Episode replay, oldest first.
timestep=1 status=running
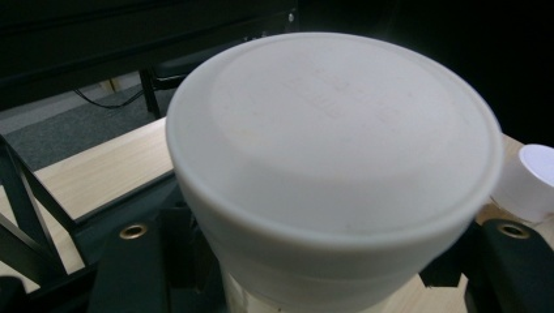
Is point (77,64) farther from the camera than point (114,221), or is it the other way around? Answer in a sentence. It's point (114,221).
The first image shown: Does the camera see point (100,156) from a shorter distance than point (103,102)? Yes
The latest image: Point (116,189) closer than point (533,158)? No
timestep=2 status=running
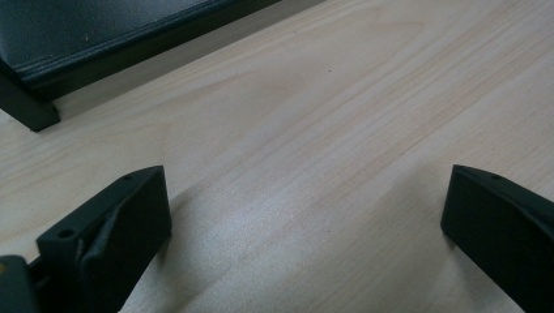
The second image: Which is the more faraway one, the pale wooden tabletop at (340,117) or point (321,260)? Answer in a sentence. The farther one is the pale wooden tabletop at (340,117).
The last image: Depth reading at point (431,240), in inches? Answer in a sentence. It's roughly 4.6 inches from the lens.
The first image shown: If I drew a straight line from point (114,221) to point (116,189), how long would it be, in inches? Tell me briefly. 1.9 inches
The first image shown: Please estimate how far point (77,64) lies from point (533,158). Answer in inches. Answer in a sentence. My estimate is 14.7 inches.
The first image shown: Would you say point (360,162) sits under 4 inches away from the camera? Yes
